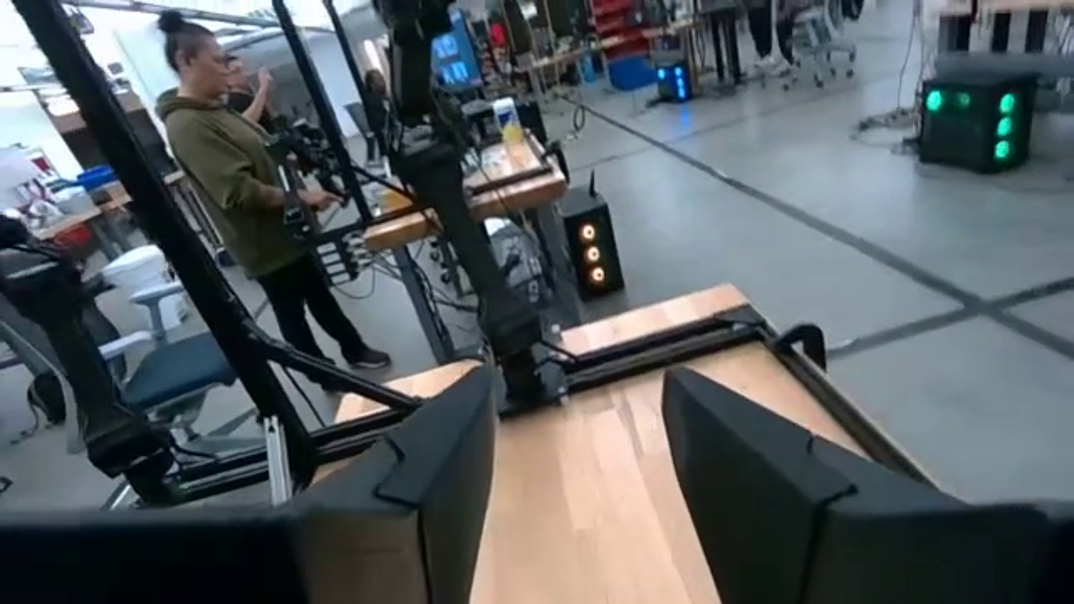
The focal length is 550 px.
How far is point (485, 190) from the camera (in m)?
1.99
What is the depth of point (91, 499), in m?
2.49
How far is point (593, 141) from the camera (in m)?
5.61
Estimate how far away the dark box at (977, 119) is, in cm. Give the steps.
Real size ≈ 50.3 cm
Edges: (976, 171), (979, 73)
Apparent size = √((979 − 976)² + (171 − 73)²) = 98 px
Distance from the camera = focal length × real size / apparent size = 550 × 50.3 / 98 = 282.3 cm
